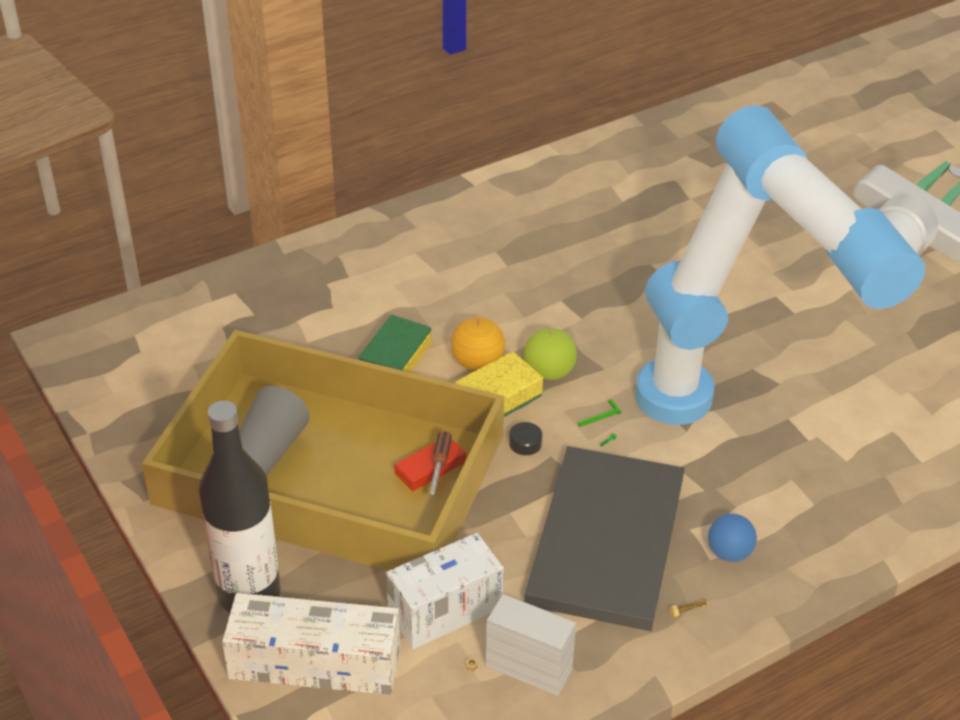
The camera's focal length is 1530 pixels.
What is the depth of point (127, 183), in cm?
358.7
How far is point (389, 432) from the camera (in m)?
2.01
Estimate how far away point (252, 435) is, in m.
1.91
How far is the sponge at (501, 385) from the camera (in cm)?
212.5
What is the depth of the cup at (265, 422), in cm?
193.4
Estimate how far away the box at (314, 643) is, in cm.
167.9
